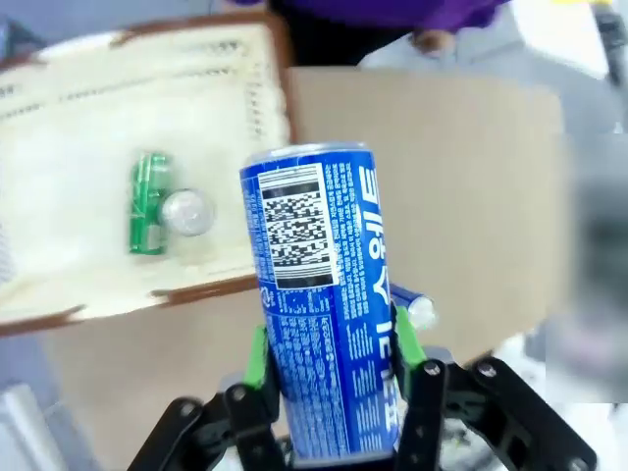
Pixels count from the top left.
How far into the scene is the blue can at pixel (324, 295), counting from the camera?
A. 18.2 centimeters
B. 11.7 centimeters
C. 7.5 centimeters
B.
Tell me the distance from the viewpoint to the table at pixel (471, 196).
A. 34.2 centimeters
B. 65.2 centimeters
B.
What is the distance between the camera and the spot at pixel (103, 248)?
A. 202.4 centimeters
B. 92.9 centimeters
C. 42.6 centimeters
C.
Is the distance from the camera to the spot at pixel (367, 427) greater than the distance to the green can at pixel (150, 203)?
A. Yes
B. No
B.
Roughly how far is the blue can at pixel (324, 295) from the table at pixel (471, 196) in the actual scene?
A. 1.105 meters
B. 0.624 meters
B.
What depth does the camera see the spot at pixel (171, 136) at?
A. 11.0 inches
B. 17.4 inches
B.
